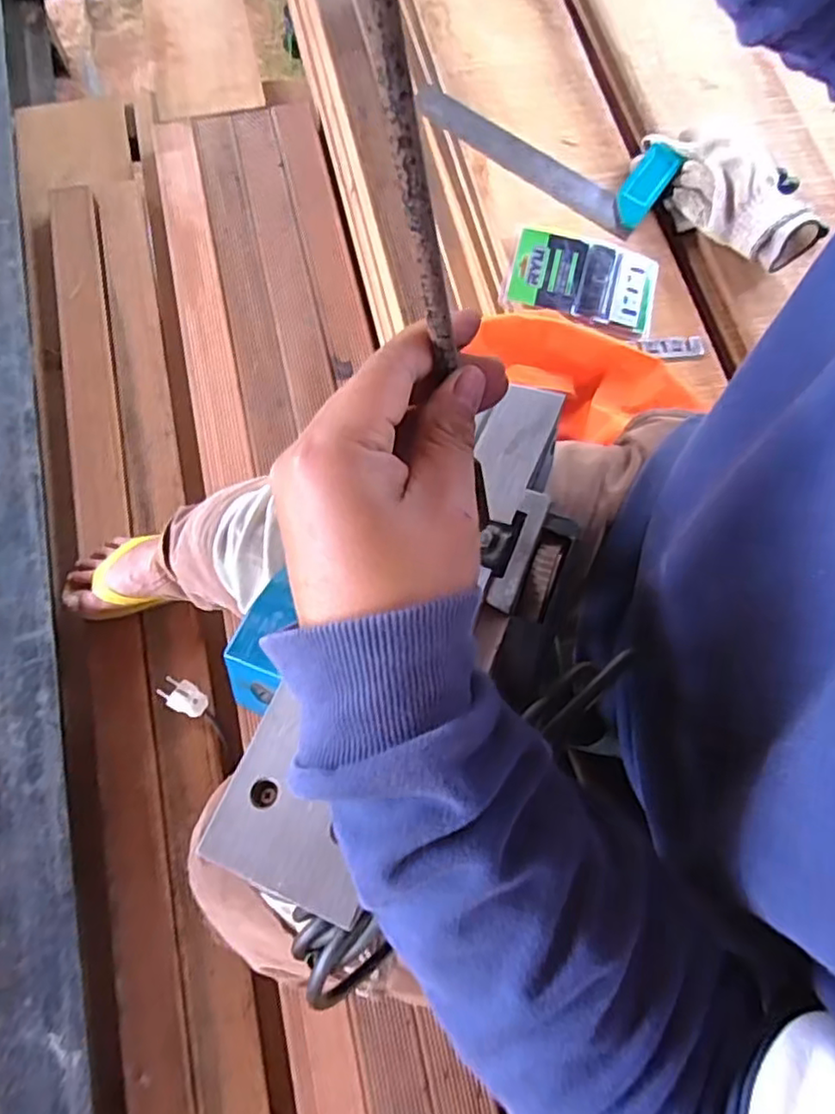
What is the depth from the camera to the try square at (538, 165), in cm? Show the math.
Opposite edges: (423, 86), (647, 215)
Physical size parallel to the image plane: about 29.4 cm
Size in pixels = sqrt((647 - 423)^2 + (215 - 86)^2) = 258 px
Focal length: about 660 px
Distance = focal length * physical size / size in pixels = 660 * 29.4 / 258 = 75.2 cm
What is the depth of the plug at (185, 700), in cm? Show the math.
Opposite edges: (157, 688), (203, 715)
Physical size parallel to the image plane: about 6.7 cm
Size in pixels = sqrt((203 - 157)^2 + (715 - 688)^2) = 53 px
Distance = focal length * physical size / size in pixels = 660 * 6.7 / 53 = 83.4 cm
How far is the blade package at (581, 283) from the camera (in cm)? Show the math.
Opposite edges: (511, 263), (653, 301)
Physical size parallel to the image plane: about 15.5 cm
Size in pixels = sqrt((653 - 511)^2 + (301 - 263)^2) = 147 px
Distance = focal length * physical size / size in pixels = 660 * 15.5 / 147 = 69.6 cm
